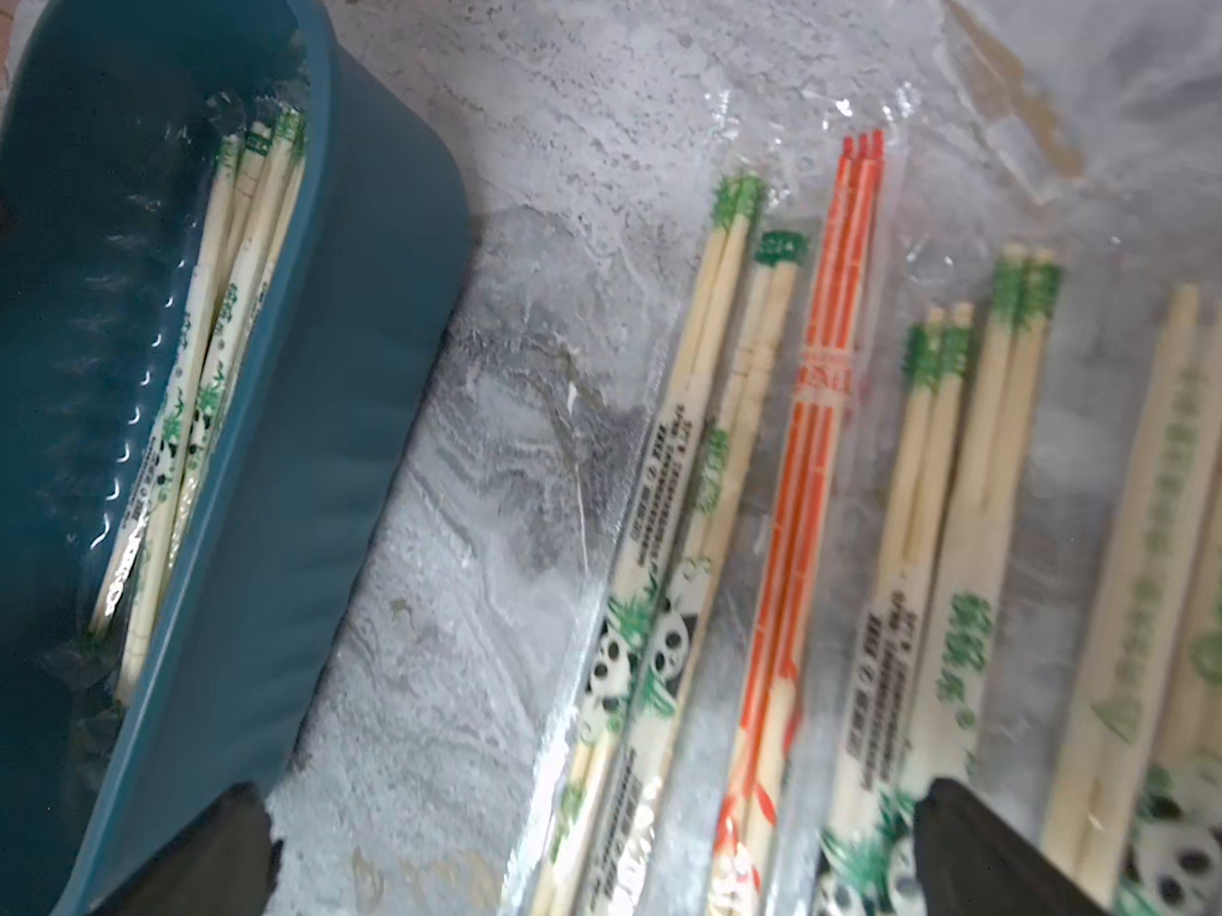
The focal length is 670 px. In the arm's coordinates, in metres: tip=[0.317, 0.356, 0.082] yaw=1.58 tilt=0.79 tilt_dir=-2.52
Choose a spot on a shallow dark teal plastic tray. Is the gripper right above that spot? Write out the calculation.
Shallow dark teal plastic tray: at (171, 21)
Where the gripper would land: (740, 731)
Gap right in the picture ≈ -0.166 m
Gap up in the picture ≈ 0.190 m
Picture right, in the arm's axes = (cos(yaw), sin(yaw)) = (cos(1.58), sin(1.58)) = (-0.009, 1.000)
Picture up, in the arm's axes = (-sin(yaw), cos(yaw)) = (-1.000, -0.009)
Move = gap right * picture right + gap up * picture up = -0.166 * (-0.009, 1.000) + 0.190 * (-1.000, -0.009) = (-0.189, -0.168) m
Goal = tip + move = (0.317, 0.356) + (-0.189, -0.168) = (0.128, 0.188) m
Distance to move = sqrt((-0.189)^2 + (-0.168)^2) = 0.253 m
Lined up (within 0.02 m)? 0.253 >= 0.02, so no
